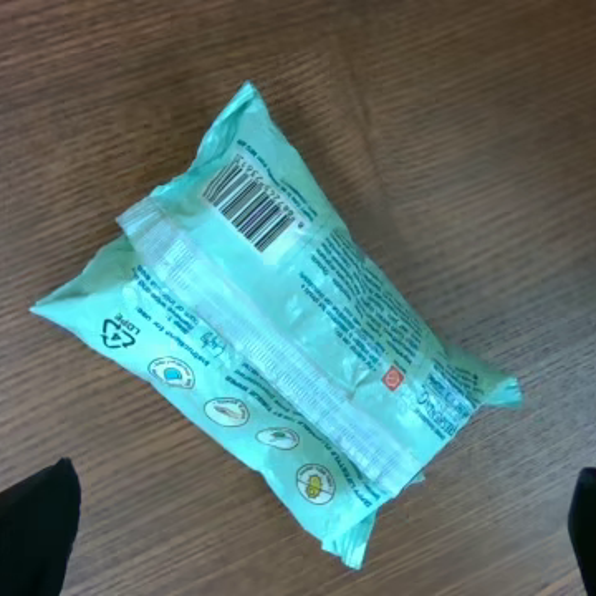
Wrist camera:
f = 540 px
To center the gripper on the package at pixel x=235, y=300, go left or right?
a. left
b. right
a.
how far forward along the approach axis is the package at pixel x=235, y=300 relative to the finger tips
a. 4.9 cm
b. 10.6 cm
a.
